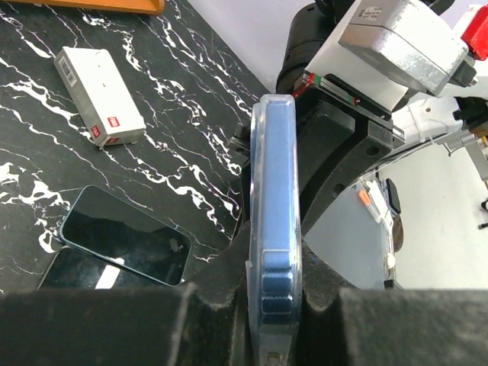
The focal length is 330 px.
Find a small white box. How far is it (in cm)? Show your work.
Pixel: (113, 120)
Opposite edges: (76, 48), (125, 142)
Size in the image = √((125 - 76)² + (142 - 48)²) = 106 px
Physical size ≈ 11.9 cm
Distance from the camera = focal length · physical size / size in the image = 330 · 11.9 / 106 = 37.0 cm
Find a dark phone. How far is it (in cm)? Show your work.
Pixel: (108, 229)
Opposite edges: (70, 211), (186, 259)
Size in the image = √((186 - 70)² + (259 - 211)²) = 126 px
Physical size ≈ 14.6 cm
Distance from the camera = focal length · physical size / size in the image = 330 · 14.6 / 126 = 38.2 cm
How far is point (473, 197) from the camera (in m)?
2.452
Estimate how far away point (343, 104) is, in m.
0.181
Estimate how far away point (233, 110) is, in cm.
63.2
